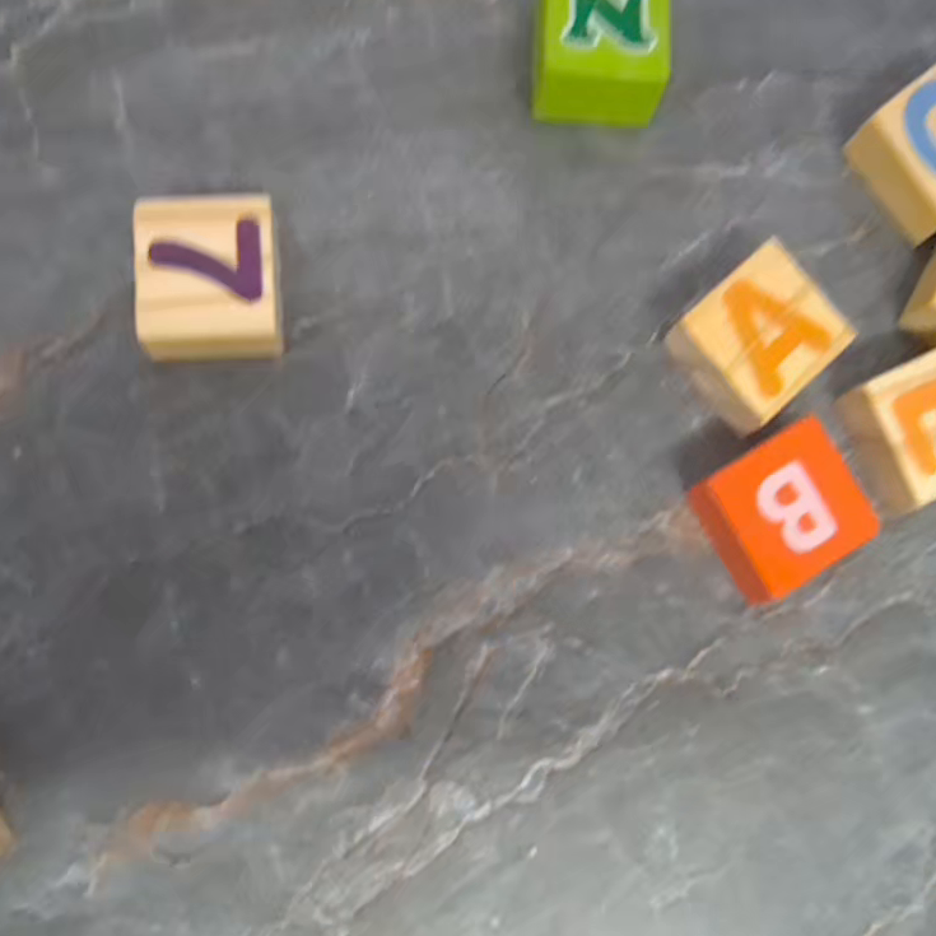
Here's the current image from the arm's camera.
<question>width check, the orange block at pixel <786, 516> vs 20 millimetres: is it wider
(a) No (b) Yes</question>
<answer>(b) Yes</answer>
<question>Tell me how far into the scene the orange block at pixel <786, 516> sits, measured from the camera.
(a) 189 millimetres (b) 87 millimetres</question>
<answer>(a) 189 millimetres</answer>
